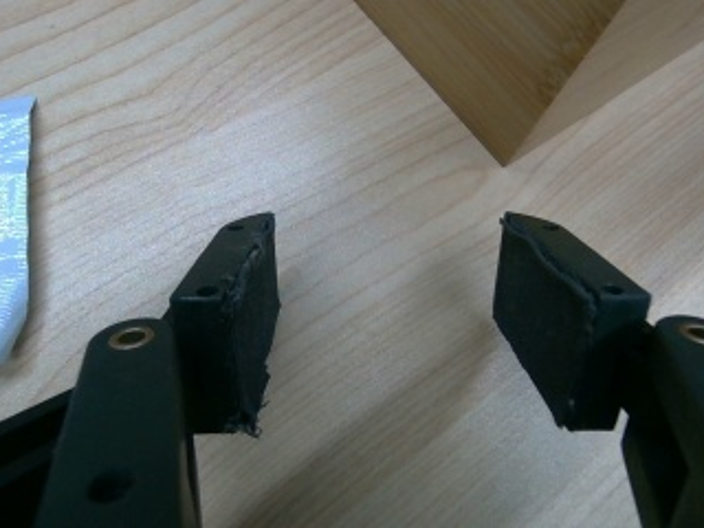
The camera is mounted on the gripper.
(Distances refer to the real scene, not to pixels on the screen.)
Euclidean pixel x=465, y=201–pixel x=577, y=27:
4.6 cm
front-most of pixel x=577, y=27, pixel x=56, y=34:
pixel x=577, y=27
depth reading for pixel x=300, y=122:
12.5 cm
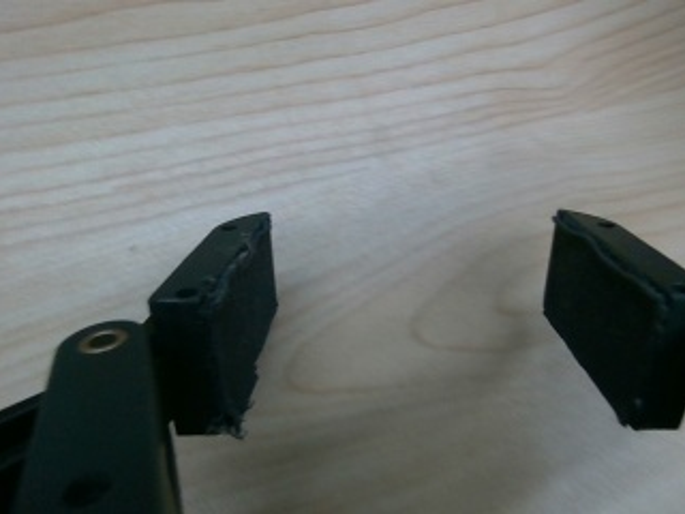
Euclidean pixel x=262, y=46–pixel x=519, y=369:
11.0 cm
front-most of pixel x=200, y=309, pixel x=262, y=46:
pixel x=200, y=309
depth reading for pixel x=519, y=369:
10.3 cm
